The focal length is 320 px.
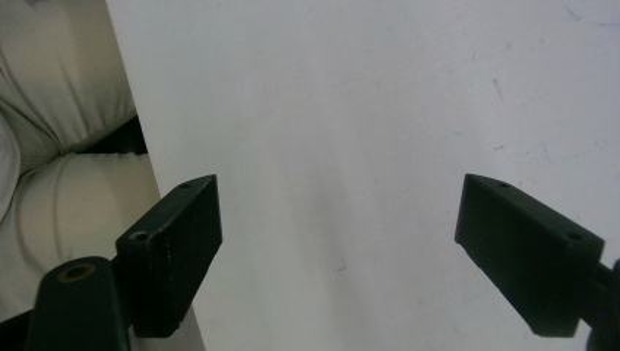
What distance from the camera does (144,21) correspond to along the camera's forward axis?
0.743ft

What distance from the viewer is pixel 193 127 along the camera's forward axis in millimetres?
216

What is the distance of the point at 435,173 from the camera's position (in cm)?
20.6

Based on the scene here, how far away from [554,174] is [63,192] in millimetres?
446

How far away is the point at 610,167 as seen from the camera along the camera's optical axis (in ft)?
0.66

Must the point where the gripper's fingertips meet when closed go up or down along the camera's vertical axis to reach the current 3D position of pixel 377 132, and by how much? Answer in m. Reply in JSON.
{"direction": "up", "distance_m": 0.035}

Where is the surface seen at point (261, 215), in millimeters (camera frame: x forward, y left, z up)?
(208, 32, -27)

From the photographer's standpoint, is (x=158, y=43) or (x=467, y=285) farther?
(x=158, y=43)

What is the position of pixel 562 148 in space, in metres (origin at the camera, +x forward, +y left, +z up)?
(0.204, -0.163, 0.017)

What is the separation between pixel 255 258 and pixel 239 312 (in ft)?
0.12

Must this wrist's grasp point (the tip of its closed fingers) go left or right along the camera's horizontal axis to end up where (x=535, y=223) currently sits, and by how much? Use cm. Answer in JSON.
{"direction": "right", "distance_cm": 4.2}

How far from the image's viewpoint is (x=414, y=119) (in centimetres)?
21.0

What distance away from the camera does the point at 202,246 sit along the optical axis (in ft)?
0.29

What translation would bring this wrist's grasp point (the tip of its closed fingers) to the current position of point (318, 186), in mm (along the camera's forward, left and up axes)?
(96, 3, -1)

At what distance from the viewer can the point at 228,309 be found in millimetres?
203

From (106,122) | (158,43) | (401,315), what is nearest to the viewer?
(401,315)

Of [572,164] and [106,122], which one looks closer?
[572,164]

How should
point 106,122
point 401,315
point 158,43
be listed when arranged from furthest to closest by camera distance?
point 106,122
point 158,43
point 401,315

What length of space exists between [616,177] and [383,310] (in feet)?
0.56

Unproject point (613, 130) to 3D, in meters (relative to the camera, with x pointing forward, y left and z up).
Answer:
(0.204, -0.196, 0.028)

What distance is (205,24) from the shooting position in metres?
0.22

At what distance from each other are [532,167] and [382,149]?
0.10 metres

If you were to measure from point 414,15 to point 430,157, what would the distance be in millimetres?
99

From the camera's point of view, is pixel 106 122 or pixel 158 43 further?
pixel 106 122

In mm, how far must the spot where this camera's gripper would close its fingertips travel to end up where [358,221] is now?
98

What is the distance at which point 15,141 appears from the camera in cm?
33.6

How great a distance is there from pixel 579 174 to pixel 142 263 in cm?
24.9
